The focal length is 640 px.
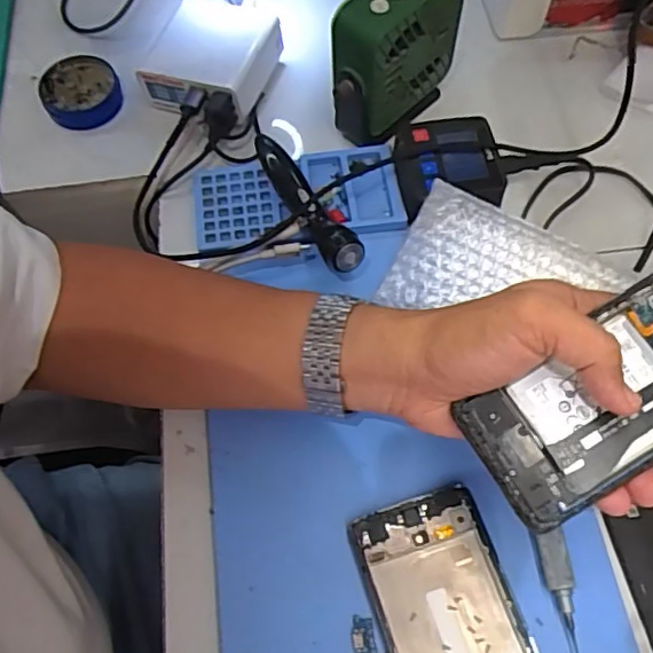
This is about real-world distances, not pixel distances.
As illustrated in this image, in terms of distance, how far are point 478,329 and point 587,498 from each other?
0.320 feet

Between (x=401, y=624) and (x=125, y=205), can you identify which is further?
(x=125, y=205)

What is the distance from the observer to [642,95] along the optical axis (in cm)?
50.1

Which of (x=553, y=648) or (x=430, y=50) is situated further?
(x=430, y=50)

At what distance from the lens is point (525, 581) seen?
356 millimetres

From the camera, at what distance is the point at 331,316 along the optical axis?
33.1 centimetres

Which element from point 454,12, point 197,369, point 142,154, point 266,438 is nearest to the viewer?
point 197,369

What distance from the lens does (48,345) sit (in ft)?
1.250

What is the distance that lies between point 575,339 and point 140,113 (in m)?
0.408

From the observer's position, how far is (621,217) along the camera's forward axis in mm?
448

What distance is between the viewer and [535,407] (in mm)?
312

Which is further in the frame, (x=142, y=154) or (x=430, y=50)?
(x=142, y=154)

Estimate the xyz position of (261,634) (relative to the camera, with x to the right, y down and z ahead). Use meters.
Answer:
(-0.035, 0.167, 0.348)

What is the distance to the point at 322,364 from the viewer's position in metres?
0.328

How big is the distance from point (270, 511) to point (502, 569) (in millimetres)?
135

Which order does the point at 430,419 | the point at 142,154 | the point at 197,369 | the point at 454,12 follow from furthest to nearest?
the point at 142,154, the point at 454,12, the point at 197,369, the point at 430,419

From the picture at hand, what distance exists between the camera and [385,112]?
467 millimetres

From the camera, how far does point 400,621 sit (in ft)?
1.138

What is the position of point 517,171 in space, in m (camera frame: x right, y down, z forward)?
(0.139, -0.113, 0.465)

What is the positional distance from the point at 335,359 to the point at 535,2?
0.376 meters

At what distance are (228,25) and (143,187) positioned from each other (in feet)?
0.505

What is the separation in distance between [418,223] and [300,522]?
20.6 centimetres

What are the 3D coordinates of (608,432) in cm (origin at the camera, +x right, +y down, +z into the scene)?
(13.4, 5.0, 30.4)
